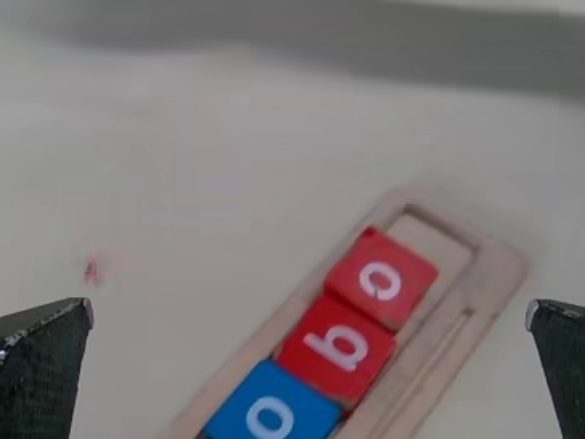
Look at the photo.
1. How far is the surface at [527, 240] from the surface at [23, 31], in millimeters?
249
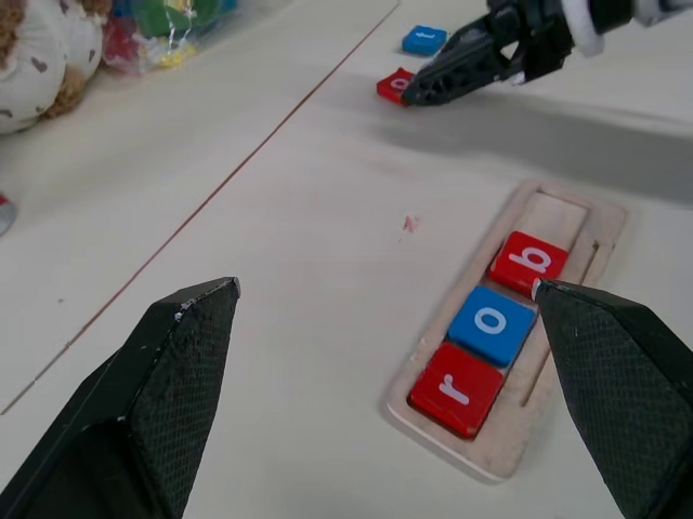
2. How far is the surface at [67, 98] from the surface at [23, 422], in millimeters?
266
